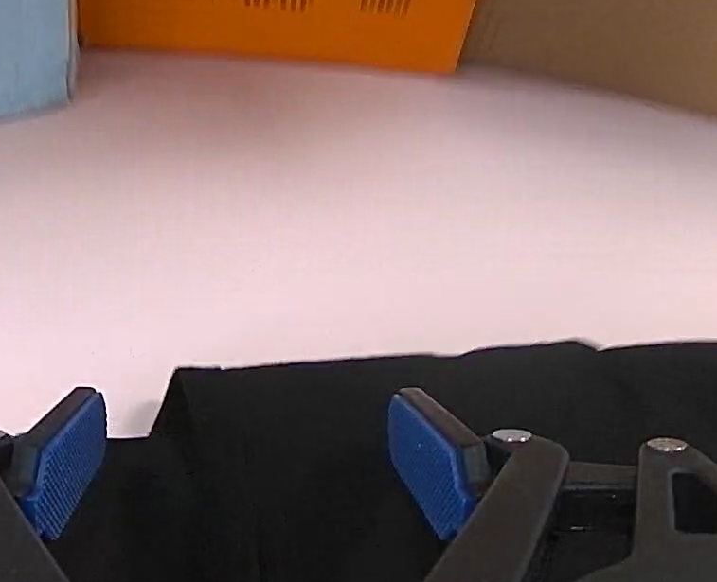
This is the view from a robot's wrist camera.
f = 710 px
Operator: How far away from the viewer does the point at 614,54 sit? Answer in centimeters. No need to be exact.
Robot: 40 centimeters
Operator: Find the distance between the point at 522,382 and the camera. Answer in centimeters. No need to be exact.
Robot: 22 centimeters
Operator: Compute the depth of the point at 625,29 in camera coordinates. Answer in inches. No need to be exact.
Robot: 15 inches
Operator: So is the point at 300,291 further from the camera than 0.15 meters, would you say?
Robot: yes
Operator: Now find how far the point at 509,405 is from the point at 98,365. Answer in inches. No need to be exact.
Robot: 5 inches
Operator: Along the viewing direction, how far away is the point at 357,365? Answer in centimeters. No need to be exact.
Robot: 21 centimeters
